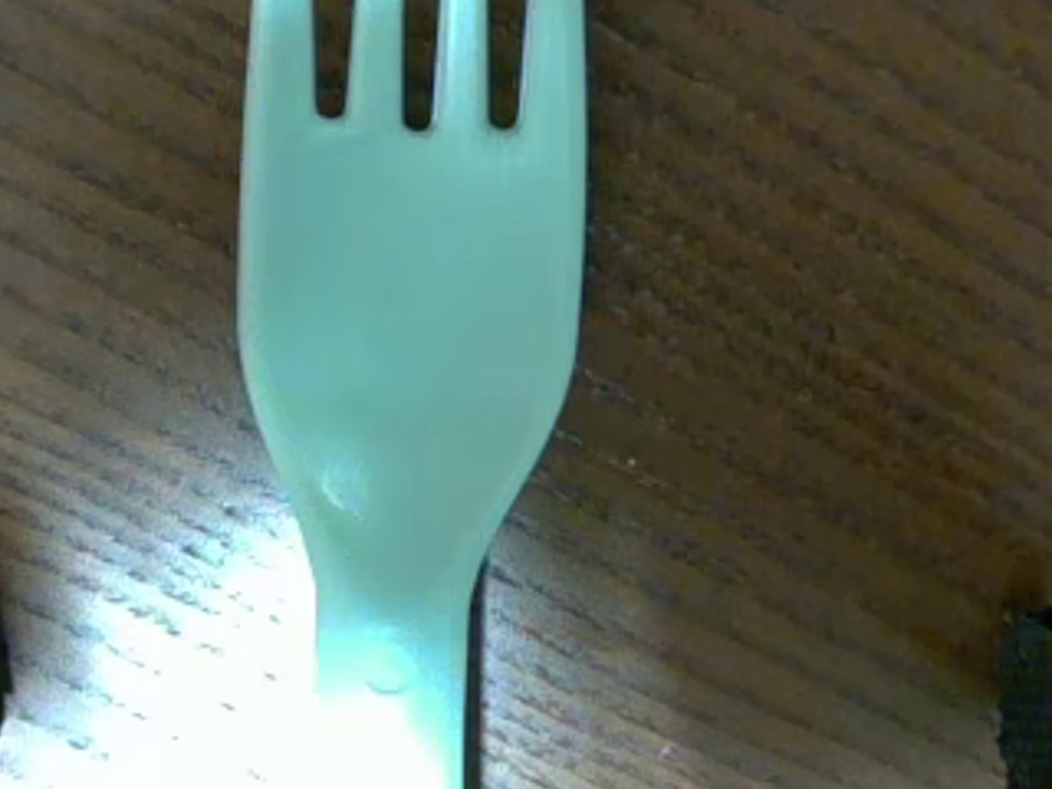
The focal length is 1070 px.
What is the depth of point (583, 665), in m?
0.10
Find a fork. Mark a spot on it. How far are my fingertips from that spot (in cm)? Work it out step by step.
Where the fingertips would meet: at (474, 666), depth ≈ 9.5 cm
Fork: at (415, 225), depth ≈ 8.0 cm
Forward = object depth - fingertip depth = 8.0 - 9.5 = -1.5 cm
Right of the fingertips ≈ -0.4 cm
Down from the fingertips ≈ -3.8 cm
Total distance = sqrt(forward^2 + right^2 + down^2) = sqrt((-1.5)^2 + (-0.4)^2 + (-3.8)^2) = 4.1 cm
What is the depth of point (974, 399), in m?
0.09
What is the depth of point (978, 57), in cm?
8.1
